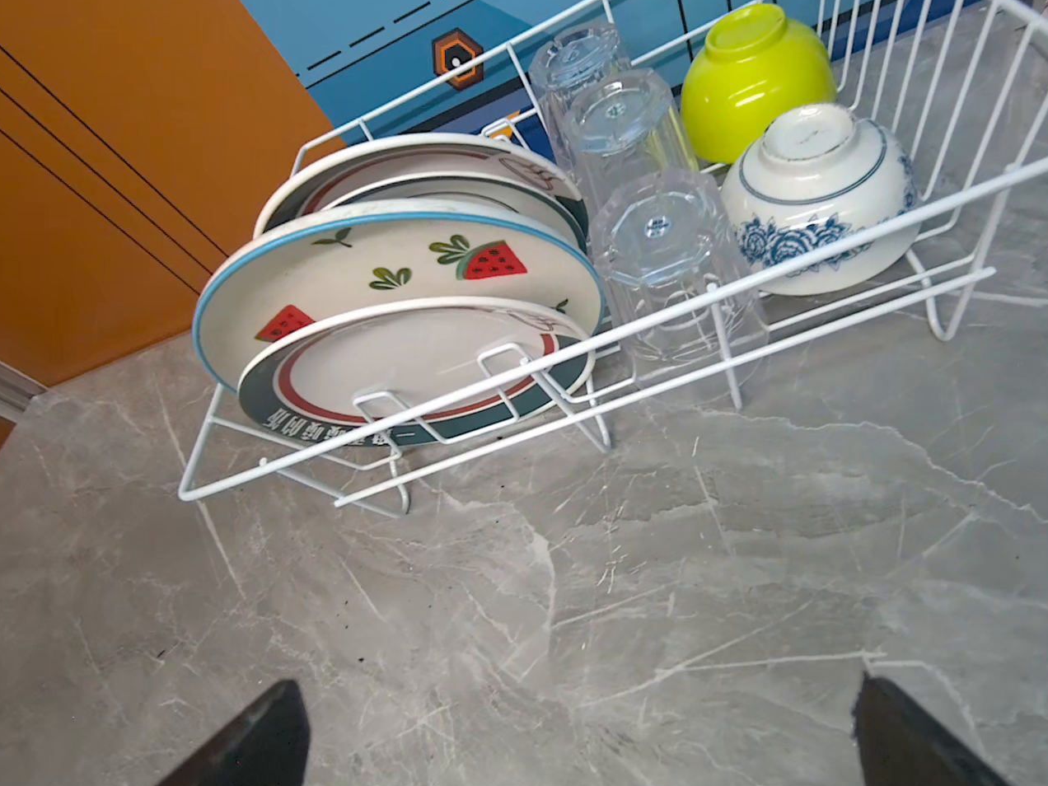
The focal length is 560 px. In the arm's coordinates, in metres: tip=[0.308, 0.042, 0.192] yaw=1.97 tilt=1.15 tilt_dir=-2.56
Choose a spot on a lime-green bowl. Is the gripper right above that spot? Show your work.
Lime-green bowl: at (760, 71)
Spot straight below the gripper: (740, 784)
Error right in the picture ≈ 0.089 m
Error up in the picture ≈ 0.362 m
Picture right, in the arm's axes = (cos(yaw), sin(yaw)) = (cos(1.97), sin(1.97)) = (-0.389, 0.921)
Picture up, in the arm's axes = (-sin(yaw), cos(yaw)) = (-0.921, -0.389)
Move = error right × picture right + error up × picture up = 0.089 × (-0.389, 0.921) + 0.362 × (-0.921, -0.389) = (-0.368, -0.059) m
New position = tip + move = (0.308, 0.042) + (-0.368, -0.059) = (-0.060, -0.017) m
Distance to move = √((-0.368)² + (-0.059)²) = 0.373 m
Lined up (within 0.02 m)? 0.373 ≥ 0.02, so no
